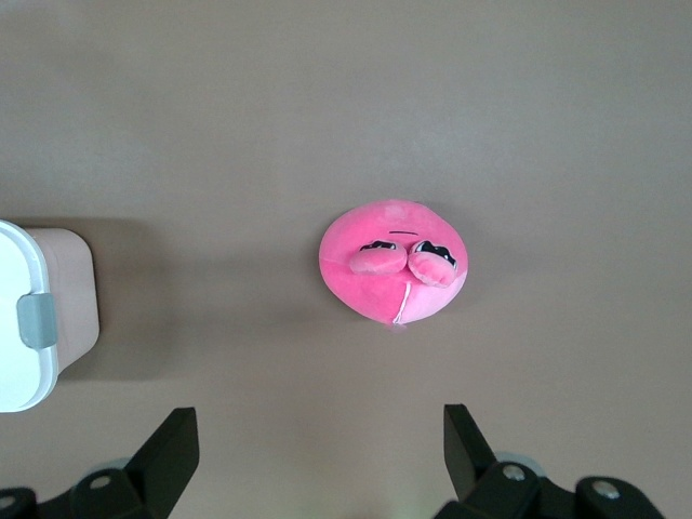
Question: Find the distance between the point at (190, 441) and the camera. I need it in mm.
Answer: Approx. 156 millimeters

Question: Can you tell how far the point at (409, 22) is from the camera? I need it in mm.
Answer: Approx. 561 millimeters

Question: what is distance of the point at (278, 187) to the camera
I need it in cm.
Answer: Approx. 60.4 centimeters

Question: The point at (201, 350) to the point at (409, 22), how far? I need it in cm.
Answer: Approx. 56.4 centimeters

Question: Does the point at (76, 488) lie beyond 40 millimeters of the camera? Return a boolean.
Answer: True

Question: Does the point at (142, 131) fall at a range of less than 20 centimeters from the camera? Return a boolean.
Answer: False

